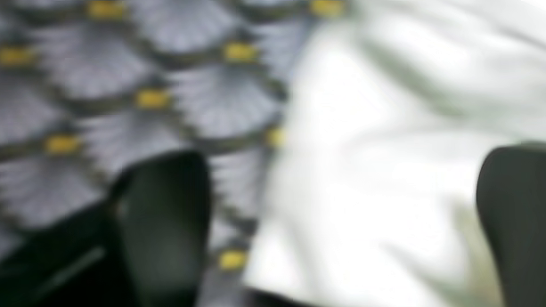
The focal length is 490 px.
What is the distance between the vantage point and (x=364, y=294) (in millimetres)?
144

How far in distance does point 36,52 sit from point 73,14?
0.016 m

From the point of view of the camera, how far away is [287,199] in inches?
5.84

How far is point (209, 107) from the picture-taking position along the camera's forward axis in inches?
6.05

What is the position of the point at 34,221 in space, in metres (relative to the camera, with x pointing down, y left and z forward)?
(0.022, 0.072, 0.162)

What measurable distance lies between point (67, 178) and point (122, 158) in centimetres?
1.8

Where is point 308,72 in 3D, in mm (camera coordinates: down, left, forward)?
(-24, -11, 148)

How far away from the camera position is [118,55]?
0.157m

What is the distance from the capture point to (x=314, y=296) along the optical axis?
14.5cm

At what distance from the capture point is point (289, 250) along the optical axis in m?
0.147

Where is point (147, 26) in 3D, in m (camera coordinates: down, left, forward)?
(-0.036, 0.035, 0.155)

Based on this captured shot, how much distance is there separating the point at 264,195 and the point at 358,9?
61mm

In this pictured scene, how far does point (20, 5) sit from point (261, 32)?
0.070 m

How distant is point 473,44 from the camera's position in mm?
134

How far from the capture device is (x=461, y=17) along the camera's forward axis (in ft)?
0.442

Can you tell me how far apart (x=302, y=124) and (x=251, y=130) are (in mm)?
16

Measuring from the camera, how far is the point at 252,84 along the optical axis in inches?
5.96

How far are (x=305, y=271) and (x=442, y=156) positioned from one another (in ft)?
0.180
